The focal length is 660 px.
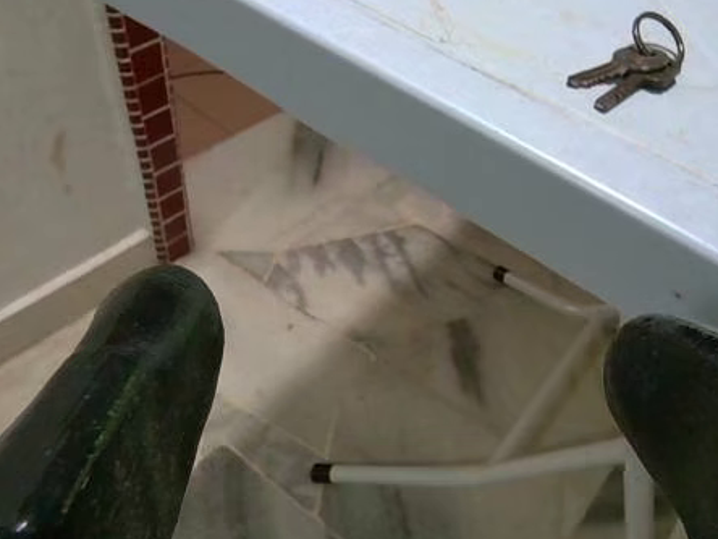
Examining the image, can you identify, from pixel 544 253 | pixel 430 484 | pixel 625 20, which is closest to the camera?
pixel 544 253

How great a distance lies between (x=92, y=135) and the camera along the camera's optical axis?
87.6 centimetres

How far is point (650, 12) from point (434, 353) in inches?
29.59

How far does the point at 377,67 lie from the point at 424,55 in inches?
0.82

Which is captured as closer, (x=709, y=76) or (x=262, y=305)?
(x=709, y=76)

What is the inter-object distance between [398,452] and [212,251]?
0.46m

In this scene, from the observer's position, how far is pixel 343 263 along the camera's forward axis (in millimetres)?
1114

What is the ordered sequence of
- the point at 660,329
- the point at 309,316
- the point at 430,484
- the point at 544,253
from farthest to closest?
the point at 309,316 → the point at 430,484 → the point at 544,253 → the point at 660,329

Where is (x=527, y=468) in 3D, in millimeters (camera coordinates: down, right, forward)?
(222, 189, 722)

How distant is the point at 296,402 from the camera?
37.06 inches

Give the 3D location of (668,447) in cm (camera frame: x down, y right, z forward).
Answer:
(2.4, 4.2, 8.7)

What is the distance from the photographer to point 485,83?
0.24 m

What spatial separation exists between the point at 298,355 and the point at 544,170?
800 mm

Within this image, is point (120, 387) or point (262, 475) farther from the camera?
point (262, 475)

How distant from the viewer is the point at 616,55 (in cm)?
26.3

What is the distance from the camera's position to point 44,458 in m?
0.06

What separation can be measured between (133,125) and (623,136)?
782 mm

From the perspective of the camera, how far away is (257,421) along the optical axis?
920mm

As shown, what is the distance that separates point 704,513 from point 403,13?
0.789ft

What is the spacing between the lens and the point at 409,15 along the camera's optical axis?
274 millimetres

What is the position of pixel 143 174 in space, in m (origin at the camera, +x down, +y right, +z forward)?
(-0.135, -0.303, 0.940)

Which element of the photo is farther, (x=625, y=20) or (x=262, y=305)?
(x=262, y=305)

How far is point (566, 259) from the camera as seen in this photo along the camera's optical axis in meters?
0.23
